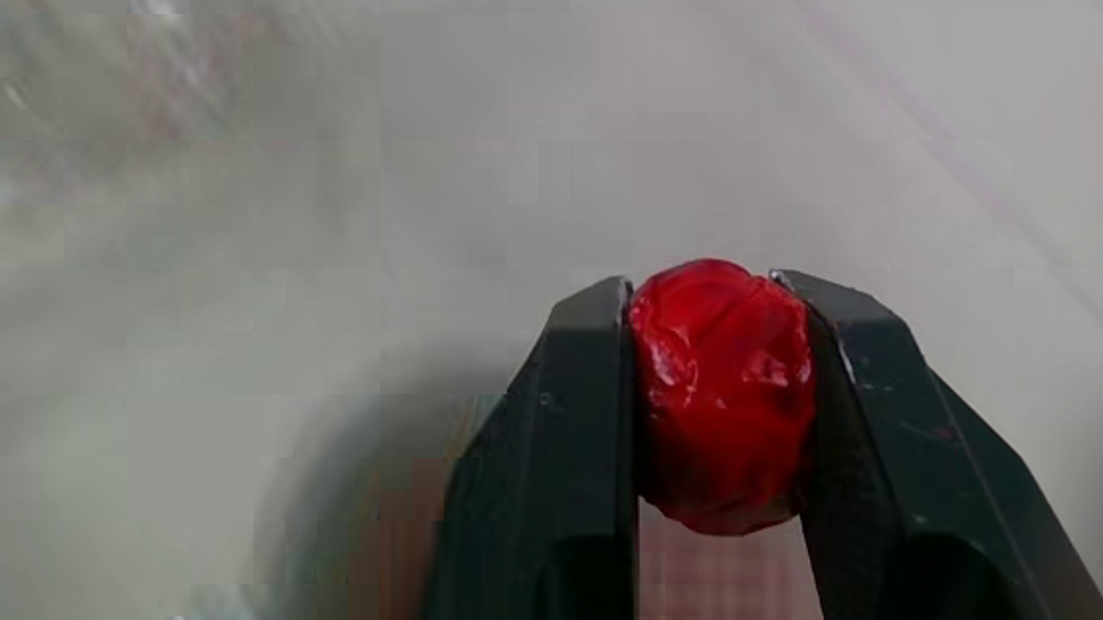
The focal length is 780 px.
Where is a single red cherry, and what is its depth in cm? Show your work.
Pixel: (723, 391)
Edge pixels: (713, 260), (738, 533)
Size in the image = √((738 - 713)² + (533 - 260)²) = 274 px
True size ≈ 2.7 cm
Distance from the camera = focal length · true size / size in the image = 780 · 2.7 / 274 = 7.7 cm
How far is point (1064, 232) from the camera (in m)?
0.28
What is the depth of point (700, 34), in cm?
29.2
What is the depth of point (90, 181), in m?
0.24
